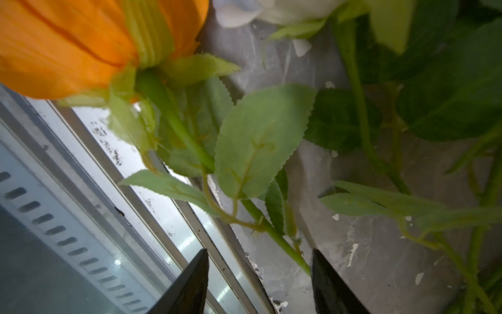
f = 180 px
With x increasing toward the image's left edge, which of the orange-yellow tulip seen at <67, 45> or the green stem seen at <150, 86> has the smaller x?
the green stem
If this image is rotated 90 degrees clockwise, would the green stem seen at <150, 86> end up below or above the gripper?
above
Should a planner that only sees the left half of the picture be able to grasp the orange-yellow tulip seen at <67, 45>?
yes
